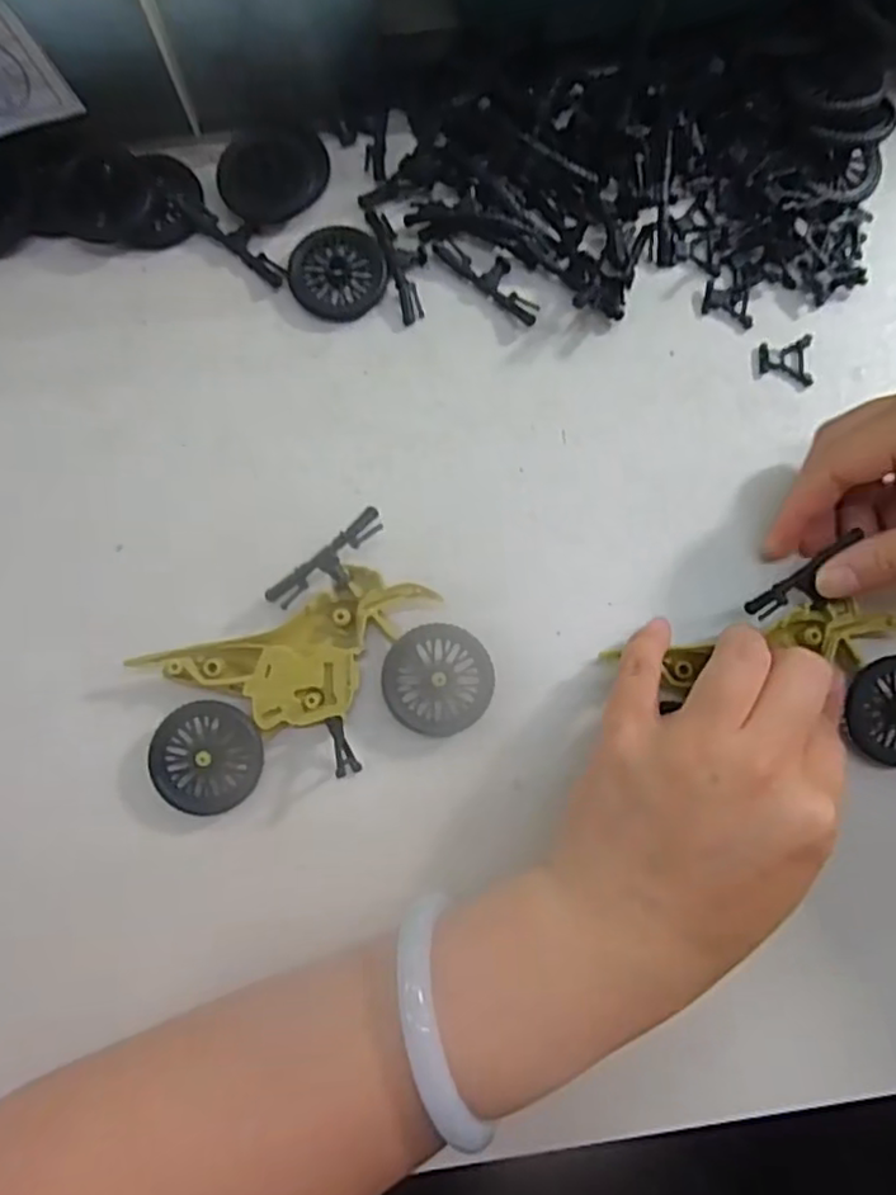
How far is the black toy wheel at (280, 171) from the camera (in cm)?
30.1
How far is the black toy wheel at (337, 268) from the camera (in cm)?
30.1
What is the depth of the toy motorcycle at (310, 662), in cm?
27.2
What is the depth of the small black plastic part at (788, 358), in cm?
30.2
